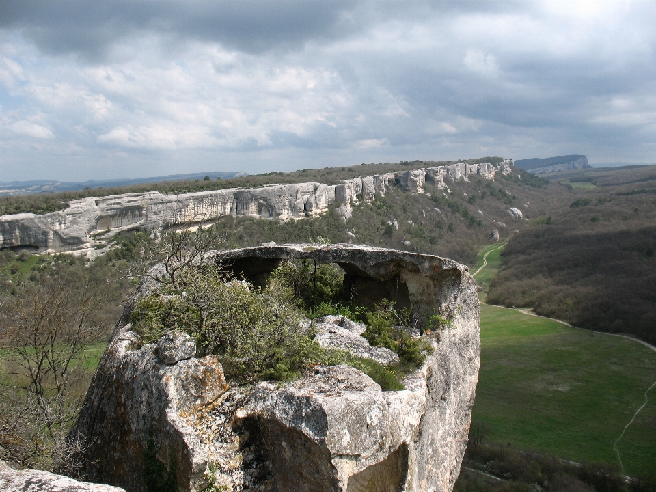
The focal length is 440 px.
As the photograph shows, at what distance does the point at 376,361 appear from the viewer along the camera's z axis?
7219 millimetres

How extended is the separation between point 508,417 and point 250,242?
21.8m

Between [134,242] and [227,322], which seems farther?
[134,242]

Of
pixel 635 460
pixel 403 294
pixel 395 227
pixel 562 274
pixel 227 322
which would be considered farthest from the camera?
pixel 395 227

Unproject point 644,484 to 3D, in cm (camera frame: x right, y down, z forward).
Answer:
(1393, 1050, 1925)

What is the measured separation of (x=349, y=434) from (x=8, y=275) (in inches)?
1240

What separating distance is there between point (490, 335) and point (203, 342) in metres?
37.4

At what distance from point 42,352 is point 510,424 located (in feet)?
77.2

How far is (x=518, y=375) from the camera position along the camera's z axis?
31.6 metres

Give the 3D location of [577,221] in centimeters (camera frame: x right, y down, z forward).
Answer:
(4153, -403, 7262)

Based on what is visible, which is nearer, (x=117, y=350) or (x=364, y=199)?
(x=117, y=350)

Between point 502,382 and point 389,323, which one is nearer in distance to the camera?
point 389,323

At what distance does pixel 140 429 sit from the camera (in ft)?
20.1

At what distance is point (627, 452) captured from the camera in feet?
72.5

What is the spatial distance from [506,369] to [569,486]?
14387 mm

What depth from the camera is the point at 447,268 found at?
9.50 meters

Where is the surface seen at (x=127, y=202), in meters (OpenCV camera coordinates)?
(-18.83, -4.07, 41.00)

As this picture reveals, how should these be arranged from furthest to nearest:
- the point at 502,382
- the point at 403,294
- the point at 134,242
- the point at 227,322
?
the point at 134,242 > the point at 502,382 > the point at 403,294 > the point at 227,322

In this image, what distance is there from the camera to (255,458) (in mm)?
5832

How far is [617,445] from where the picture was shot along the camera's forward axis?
22578 mm

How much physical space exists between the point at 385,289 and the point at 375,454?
19.4 ft

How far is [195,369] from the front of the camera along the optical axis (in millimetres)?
6129

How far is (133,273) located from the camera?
36.5ft
